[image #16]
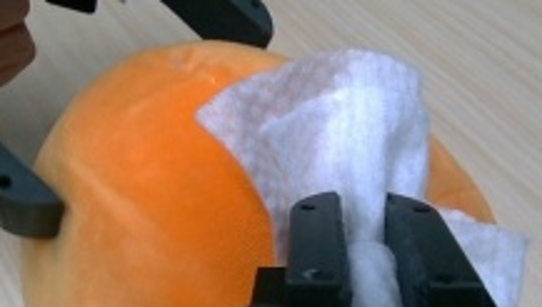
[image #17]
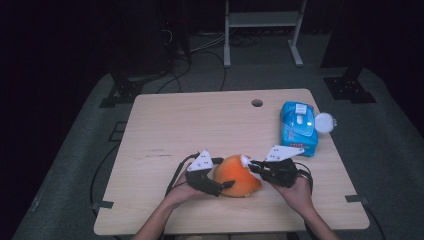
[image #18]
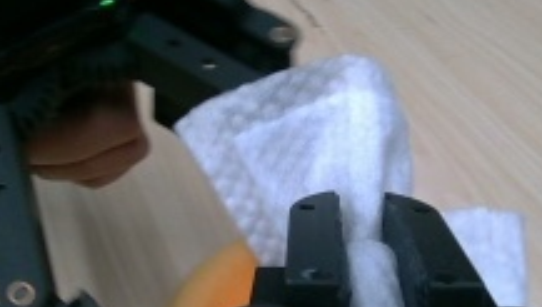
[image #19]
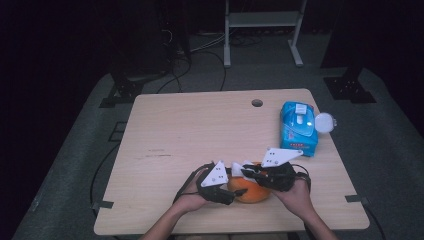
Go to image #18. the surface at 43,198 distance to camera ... 280mm
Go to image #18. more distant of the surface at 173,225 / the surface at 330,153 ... the surface at 173,225
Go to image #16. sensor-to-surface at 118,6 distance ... 336mm
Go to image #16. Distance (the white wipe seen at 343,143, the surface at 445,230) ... 30mm
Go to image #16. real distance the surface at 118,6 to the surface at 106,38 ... 31mm
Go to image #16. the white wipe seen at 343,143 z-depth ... 109mm
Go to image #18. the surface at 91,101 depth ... 170mm
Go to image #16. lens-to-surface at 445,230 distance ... 87mm
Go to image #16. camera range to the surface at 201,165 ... 113mm
